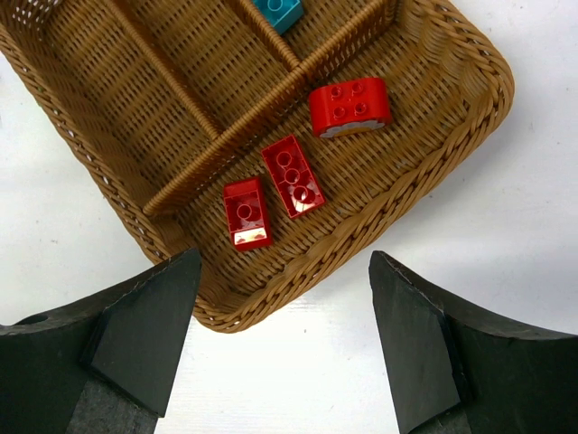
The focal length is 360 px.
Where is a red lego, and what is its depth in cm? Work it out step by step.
Pixel: (354, 106)
Opposite edges: (311, 115), (387, 100)
Span in the image = sqrt((387 - 311)^2 + (115 - 100)^2) = 77 px
Physical span ≈ 6.0 cm
Distance from the camera = focal length * physical span / span in the image = 360 * 6.0 / 77 = 28.1 cm
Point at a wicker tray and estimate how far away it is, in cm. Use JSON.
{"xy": [145, 81], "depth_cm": 34.5}
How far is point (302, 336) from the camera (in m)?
0.325
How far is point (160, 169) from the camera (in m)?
0.342
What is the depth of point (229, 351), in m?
0.338
